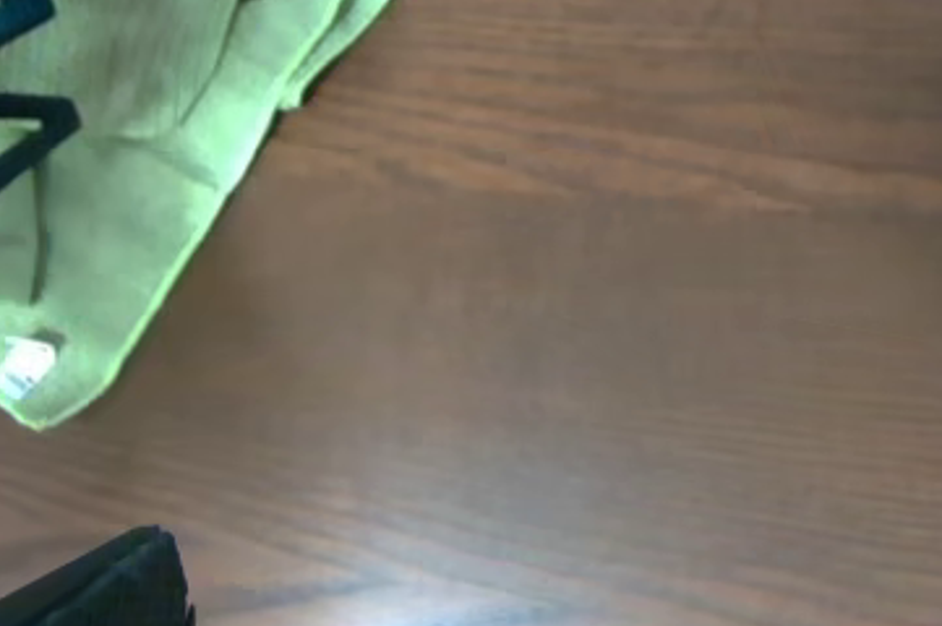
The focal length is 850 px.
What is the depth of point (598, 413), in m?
0.369
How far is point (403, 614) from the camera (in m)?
0.363
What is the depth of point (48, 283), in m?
0.436
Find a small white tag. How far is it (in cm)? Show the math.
Location: (30, 361)
Edges: (9, 397), (38, 339)
Size in pixels = sqrt((38 - 9)**2 + (397 - 339)**2) = 65 px
True size ~ 3.2 cm
Depth = focal length * true size / size in pixels = 850 * 3.2 / 65 = 41.8 cm
